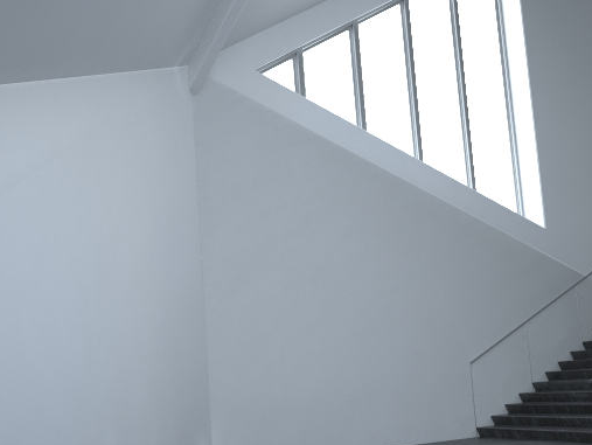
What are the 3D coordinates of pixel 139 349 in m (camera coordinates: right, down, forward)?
(-1.89, 1.54, 12.55)

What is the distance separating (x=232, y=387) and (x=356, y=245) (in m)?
3.33

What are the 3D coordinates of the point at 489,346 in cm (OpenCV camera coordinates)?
(344, 220, 1841)

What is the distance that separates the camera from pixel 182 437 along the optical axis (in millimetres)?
13745

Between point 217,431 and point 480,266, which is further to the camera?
point 480,266

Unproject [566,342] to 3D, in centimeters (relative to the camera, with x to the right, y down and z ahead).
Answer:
(512, 227, 1959)

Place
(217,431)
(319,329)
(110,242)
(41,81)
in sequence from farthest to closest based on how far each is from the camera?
(319,329), (217,431), (110,242), (41,81)

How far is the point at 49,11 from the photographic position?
10048mm

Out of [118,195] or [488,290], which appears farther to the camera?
[488,290]

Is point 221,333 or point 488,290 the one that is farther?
point 488,290

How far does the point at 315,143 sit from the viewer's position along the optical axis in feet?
55.5

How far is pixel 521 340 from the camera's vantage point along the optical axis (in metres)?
18.9

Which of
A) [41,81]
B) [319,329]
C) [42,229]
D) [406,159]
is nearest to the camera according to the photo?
[42,229]

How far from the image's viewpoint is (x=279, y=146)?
16485 mm

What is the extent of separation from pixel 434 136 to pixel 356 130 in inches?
96.9

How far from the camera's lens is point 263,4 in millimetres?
15952

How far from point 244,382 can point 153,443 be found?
9.53 ft

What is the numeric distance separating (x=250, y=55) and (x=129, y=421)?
6763 millimetres

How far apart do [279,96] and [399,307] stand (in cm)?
406

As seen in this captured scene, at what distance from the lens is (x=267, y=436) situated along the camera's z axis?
50.8ft

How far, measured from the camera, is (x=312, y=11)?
1734 cm

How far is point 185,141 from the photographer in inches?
596

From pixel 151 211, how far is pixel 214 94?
10.4 ft
